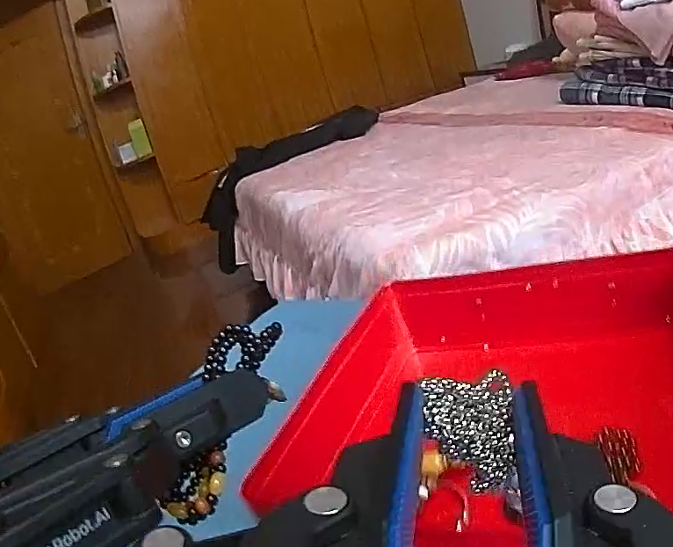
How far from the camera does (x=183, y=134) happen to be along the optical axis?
3.096 m

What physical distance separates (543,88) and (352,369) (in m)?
1.796

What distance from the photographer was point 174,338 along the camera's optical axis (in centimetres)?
215.3

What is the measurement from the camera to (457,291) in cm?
40.0

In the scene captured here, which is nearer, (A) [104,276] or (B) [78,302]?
(B) [78,302]

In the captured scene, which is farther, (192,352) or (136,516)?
(192,352)

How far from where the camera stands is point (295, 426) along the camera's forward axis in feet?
1.008

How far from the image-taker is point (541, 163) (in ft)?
3.209

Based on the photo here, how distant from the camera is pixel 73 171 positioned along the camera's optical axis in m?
3.226

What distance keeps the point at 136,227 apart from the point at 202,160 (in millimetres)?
626

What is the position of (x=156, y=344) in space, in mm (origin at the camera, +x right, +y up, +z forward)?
(-754, -287, 2145)

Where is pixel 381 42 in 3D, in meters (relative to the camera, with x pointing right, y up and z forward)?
(0.248, 1.530, 3.372)

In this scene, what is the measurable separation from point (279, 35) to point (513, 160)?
8.316 ft

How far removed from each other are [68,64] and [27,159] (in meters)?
0.650

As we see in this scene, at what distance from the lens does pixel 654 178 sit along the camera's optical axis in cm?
87.6

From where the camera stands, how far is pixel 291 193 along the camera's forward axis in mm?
1358
